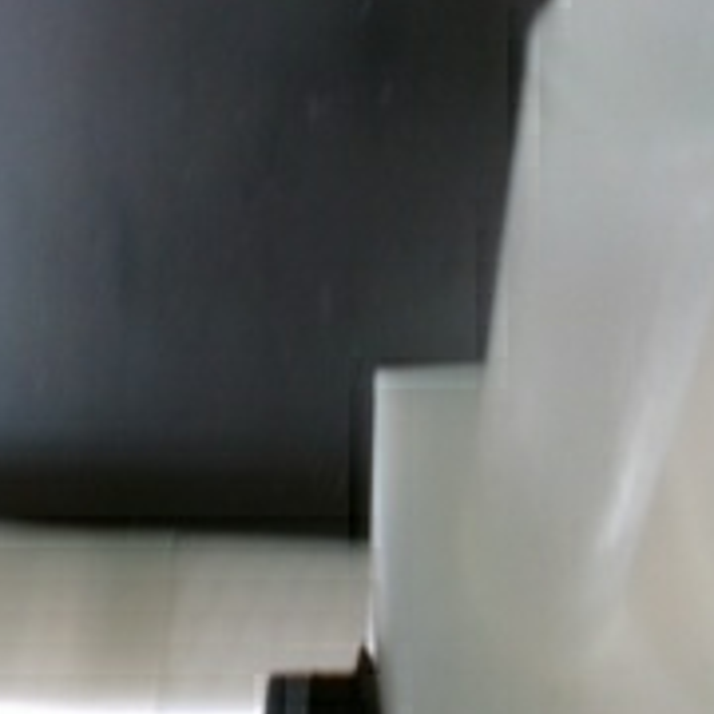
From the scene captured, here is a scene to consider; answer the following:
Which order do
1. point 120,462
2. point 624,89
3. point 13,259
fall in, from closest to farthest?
point 624,89 → point 13,259 → point 120,462

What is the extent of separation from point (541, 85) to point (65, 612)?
0.12 m

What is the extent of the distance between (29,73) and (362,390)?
83mm

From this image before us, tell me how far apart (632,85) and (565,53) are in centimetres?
1.4

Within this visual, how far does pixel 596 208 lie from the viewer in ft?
0.41

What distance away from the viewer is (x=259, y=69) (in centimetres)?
12.9

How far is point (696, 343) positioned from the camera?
138 millimetres

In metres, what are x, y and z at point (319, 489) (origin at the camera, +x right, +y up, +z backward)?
(-0.010, -0.020, -0.168)

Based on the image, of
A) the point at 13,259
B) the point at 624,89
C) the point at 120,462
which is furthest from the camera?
the point at 120,462

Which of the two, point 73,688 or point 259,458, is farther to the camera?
point 259,458

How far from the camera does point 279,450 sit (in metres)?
0.16

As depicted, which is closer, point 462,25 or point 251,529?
point 462,25

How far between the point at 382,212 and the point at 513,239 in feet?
0.10

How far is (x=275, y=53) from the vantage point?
0.13m

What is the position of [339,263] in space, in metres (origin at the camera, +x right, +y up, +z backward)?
(-0.004, 0.012, -0.146)

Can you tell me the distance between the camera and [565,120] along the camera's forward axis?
0.12 meters

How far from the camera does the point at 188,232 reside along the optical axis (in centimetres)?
14.0

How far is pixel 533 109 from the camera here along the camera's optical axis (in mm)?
117

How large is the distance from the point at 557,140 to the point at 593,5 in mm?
14

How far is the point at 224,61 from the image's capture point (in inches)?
5.03

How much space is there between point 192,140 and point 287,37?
0.02 metres

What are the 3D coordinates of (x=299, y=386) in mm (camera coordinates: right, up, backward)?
(-14, -4, -156)

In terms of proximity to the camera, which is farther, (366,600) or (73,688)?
(366,600)
